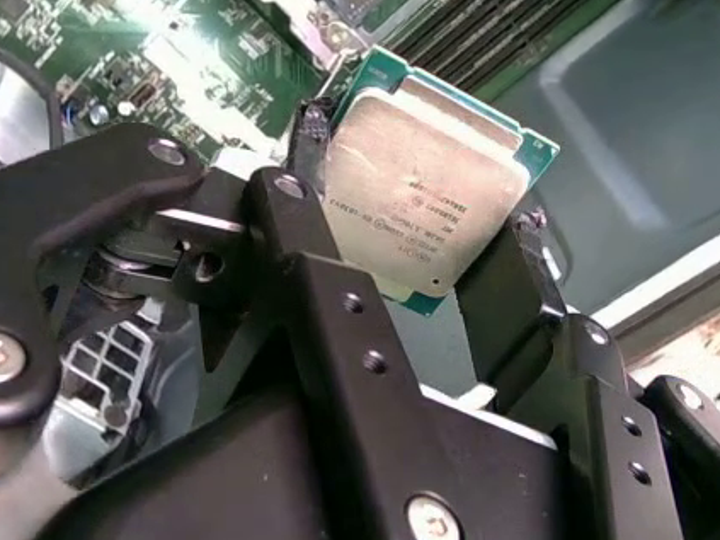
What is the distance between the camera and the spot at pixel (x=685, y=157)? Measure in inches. 7.7
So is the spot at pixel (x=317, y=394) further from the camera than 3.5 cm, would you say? yep
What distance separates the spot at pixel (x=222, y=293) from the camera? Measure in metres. 0.111
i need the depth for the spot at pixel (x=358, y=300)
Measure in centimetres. 9.0
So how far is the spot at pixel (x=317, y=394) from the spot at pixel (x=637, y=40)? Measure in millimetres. 229
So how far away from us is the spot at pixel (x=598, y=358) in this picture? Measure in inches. 4.6
